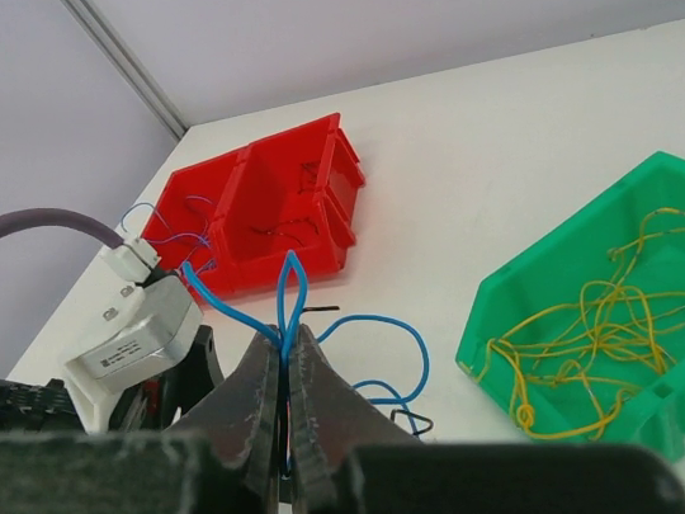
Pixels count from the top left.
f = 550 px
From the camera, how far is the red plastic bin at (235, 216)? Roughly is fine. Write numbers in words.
fifty-seven centimetres
